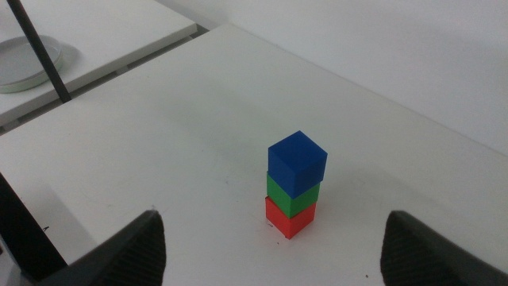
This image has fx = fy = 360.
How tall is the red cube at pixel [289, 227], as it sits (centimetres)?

Approx. 4.6 centimetres.

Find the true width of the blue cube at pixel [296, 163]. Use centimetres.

Approx. 6.7 centimetres.

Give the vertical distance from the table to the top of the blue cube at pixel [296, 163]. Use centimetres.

Approx. 14.7 centimetres.

